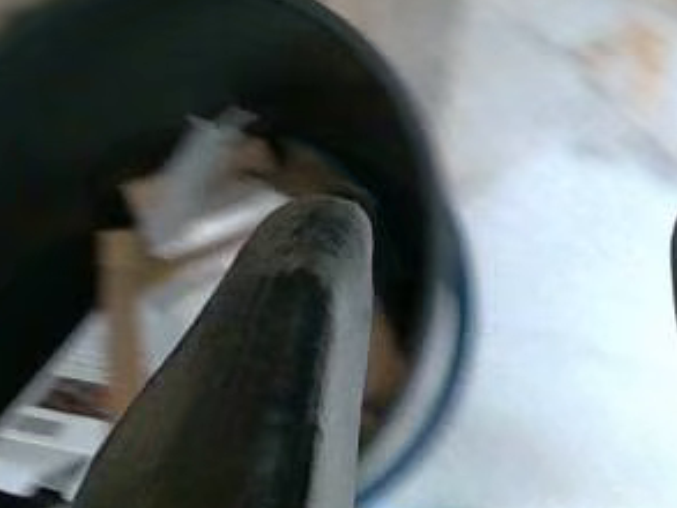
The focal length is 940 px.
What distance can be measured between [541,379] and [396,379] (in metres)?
0.276

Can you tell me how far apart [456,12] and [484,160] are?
0.126 metres

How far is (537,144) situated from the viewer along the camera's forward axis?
2.291 ft

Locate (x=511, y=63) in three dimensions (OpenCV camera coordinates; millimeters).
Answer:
(134, -148, 713)

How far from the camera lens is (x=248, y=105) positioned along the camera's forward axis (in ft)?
2.010

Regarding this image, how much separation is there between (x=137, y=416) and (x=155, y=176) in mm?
587

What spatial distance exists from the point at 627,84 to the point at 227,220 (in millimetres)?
337

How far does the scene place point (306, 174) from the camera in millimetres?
570

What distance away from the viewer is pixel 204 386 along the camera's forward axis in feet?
0.218

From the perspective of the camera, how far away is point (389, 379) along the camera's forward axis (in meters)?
0.426

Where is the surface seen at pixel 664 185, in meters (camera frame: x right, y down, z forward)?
(0.239, -0.050, 0.679)

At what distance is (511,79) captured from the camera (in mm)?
711

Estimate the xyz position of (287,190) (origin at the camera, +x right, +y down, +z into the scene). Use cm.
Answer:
(-3.1, -3.9, 56.5)

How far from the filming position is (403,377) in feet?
1.386

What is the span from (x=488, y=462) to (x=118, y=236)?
29.9cm

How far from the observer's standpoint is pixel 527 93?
70.6 cm

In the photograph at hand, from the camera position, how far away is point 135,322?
0.544 meters
